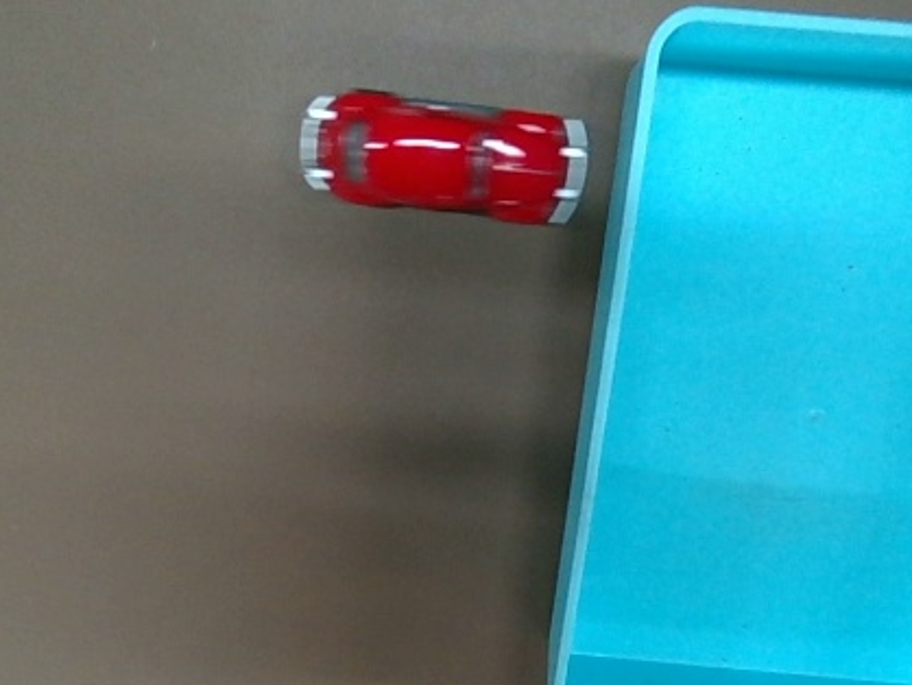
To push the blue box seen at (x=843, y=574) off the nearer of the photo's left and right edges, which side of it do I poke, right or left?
Left.
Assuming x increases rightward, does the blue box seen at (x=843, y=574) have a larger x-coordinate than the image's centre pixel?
Yes.
